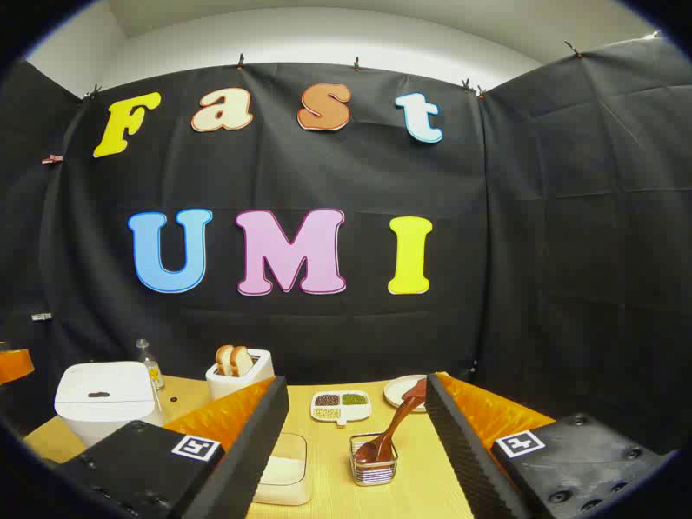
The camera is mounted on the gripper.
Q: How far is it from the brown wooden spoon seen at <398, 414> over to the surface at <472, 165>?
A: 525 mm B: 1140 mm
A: B
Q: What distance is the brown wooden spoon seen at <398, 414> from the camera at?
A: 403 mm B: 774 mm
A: A
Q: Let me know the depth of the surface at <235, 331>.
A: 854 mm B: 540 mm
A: A
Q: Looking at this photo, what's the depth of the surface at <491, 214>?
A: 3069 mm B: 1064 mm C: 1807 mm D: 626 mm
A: B
